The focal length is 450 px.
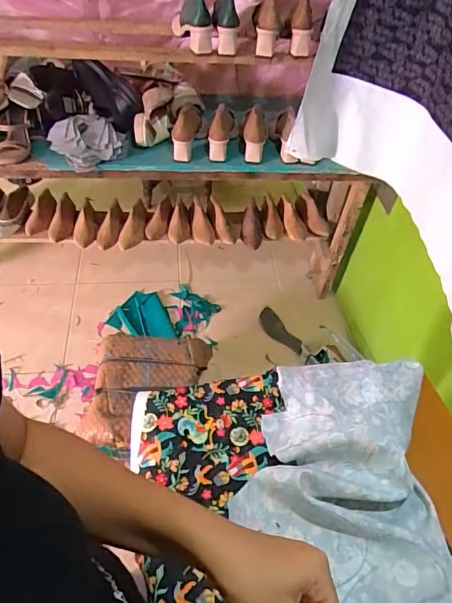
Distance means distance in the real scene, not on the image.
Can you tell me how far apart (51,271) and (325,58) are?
4.352ft

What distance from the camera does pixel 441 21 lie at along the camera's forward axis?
43.61 inches

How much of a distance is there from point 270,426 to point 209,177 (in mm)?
861

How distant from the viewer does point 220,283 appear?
185.7cm

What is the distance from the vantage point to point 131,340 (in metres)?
1.30

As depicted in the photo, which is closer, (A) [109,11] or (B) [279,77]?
(A) [109,11]

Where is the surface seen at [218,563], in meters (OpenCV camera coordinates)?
(-0.005, 0.174, 0.296)

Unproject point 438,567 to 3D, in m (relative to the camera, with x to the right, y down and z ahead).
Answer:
(0.251, 0.315, 0.525)

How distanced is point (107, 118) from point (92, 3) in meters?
0.34

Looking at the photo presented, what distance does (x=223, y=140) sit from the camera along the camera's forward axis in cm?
126.4

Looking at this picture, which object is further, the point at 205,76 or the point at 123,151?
the point at 205,76

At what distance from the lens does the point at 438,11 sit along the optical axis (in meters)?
1.09

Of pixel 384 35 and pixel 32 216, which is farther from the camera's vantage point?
pixel 32 216

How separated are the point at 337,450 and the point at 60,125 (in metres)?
1.12

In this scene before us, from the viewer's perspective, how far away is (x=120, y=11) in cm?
143.3

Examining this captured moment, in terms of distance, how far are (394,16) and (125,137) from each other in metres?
0.77

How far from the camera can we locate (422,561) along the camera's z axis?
20.63 inches

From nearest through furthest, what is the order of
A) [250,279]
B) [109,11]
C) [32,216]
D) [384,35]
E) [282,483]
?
1. [282,483]
2. [384,35]
3. [109,11]
4. [32,216]
5. [250,279]

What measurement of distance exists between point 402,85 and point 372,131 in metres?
0.14

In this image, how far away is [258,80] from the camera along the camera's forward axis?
1.56m

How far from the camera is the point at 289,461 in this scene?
0.60m

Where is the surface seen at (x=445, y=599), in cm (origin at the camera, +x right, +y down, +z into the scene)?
(25.3, 34.4, 51.2)

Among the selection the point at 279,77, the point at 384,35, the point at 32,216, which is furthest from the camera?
the point at 32,216
